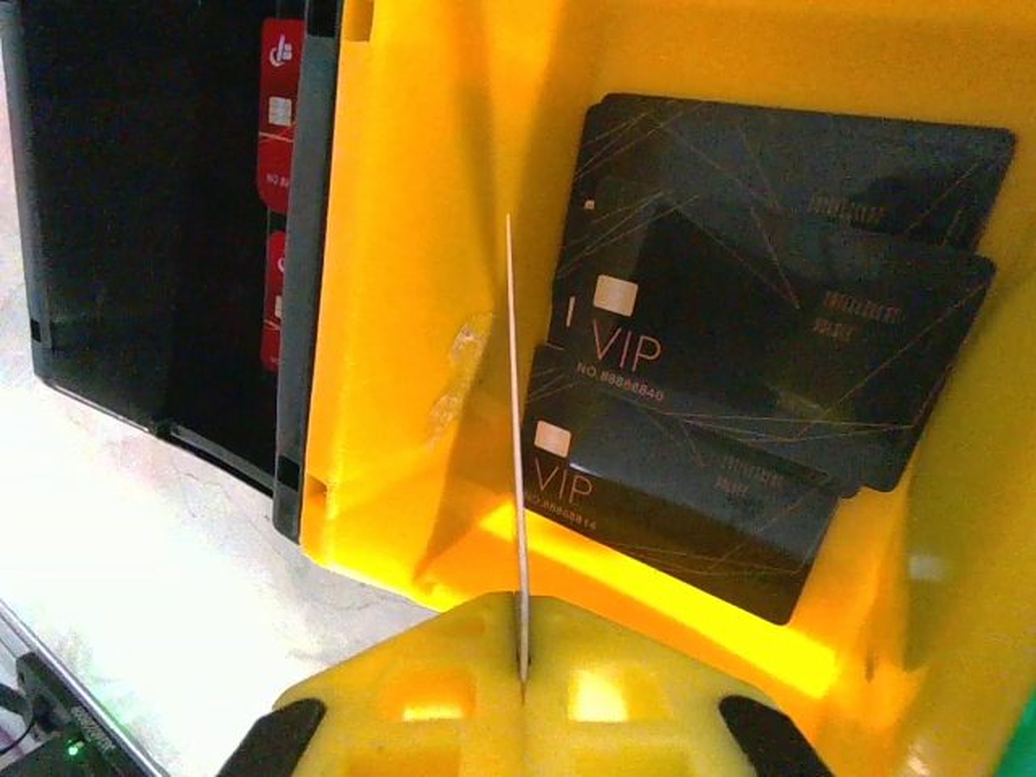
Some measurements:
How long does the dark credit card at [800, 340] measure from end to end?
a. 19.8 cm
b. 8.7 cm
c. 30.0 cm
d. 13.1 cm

b

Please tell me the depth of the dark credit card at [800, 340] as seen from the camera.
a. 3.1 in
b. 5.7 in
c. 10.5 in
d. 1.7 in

b

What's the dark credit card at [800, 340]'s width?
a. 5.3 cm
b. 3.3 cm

a

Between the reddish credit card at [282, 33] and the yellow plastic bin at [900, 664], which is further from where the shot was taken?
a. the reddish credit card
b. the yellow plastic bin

a

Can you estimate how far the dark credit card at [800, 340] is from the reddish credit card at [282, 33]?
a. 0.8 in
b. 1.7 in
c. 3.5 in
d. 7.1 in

d

